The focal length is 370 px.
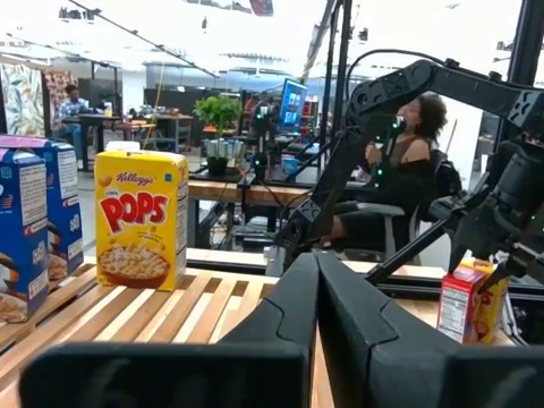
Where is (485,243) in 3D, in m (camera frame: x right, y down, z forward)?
(0.284, 0.052, 0.473)

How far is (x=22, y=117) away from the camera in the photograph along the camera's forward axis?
4585 millimetres

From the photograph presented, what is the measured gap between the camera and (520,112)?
0.44m

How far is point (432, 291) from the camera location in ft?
2.41

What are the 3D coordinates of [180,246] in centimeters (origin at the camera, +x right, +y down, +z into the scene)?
(-8.5, 4.0, 34.9)

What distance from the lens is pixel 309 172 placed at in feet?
6.87

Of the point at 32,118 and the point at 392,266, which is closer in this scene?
the point at 392,266

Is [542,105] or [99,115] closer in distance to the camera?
[542,105]

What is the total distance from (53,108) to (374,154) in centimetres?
458.7

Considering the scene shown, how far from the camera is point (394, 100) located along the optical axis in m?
0.55

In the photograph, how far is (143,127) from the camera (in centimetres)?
515.4

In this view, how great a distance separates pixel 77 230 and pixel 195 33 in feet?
16.63

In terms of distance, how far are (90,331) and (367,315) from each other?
269 mm

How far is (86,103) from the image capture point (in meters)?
5.03

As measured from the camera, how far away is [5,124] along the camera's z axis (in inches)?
170.69

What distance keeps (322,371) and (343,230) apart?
77.92 inches

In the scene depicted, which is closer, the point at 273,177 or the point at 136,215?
the point at 136,215

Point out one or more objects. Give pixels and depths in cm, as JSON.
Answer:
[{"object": "box", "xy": [464, 306], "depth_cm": 52.4}]
